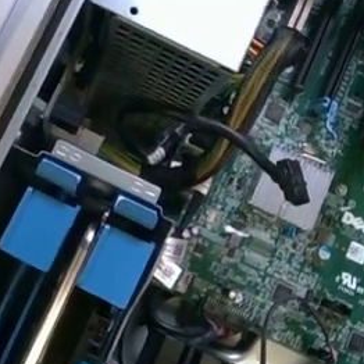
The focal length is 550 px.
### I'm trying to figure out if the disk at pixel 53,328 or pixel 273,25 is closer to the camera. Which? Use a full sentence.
Of the two, the disk at pixel 53,328 and pixel 273,25, the one nearest the camera is the disk at pixel 53,328.

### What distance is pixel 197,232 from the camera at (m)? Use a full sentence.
From where the picture was taken, pixel 197,232 is about 0.349 metres away.

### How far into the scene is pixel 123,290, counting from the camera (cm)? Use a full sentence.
Relative to the camera, pixel 123,290 sits at a depth of 20.5 centimetres.

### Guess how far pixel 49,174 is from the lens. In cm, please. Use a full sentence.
The camera sees pixel 49,174 at a depth of 19.9 centimetres.

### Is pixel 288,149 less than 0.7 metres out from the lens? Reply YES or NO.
YES

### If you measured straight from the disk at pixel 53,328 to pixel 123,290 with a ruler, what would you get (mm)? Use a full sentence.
As the crow flies, the disk at pixel 53,328 to pixel 123,290 is 30 millimetres.

